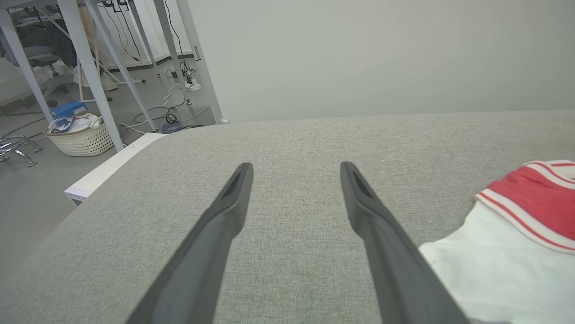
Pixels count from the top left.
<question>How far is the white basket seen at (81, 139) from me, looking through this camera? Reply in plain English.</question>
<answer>Along the camera's viewing axis, the white basket seen at (81, 139) is 103.1 centimetres out.</answer>
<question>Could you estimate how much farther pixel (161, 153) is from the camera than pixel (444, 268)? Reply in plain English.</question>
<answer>Pixel (161, 153) is more remote from the camera than pixel (444, 268) by 20.0 centimetres.</answer>
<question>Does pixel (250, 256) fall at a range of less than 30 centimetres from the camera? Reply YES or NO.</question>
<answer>YES</answer>
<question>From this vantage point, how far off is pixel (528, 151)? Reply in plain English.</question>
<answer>Pixel (528, 151) has a depth from the camera of 24.0 centimetres.</answer>
